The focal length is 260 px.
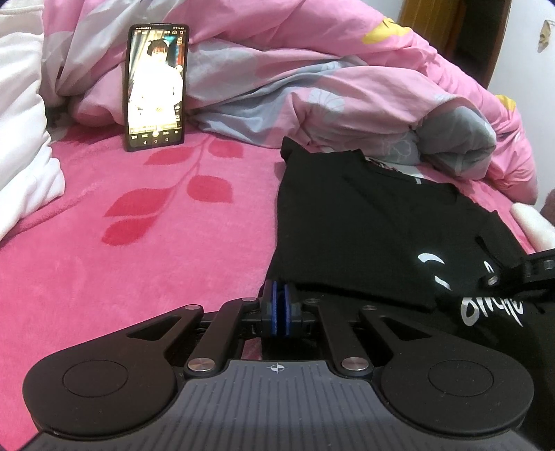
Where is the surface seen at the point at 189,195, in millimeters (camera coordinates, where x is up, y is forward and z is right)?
(28, 214, -77)

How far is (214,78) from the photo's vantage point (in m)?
0.268

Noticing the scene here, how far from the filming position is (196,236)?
180mm

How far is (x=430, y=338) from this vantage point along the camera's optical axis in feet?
0.211

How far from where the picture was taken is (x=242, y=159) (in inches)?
11.26

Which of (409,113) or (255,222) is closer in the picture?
(255,222)

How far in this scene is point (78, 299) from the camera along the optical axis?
112mm

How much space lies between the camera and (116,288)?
0.418ft

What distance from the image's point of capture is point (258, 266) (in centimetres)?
17.2

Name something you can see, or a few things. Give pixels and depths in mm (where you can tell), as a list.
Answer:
- phone (156, 86): 238 mm
- white pillow (21, 138)
- black T-shirt (363, 235): 199 mm
- bright pink fleece blanket (121, 249): 150 mm

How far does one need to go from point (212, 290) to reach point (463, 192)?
18.78 inches

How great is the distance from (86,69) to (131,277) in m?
0.258

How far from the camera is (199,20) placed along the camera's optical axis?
0.219m

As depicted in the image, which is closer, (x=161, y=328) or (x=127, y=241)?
(x=161, y=328)

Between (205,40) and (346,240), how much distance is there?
0.277 m

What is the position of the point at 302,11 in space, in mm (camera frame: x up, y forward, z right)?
(275, 242, 32)

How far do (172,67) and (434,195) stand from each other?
15.32 inches

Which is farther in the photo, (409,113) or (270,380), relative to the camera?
(409,113)
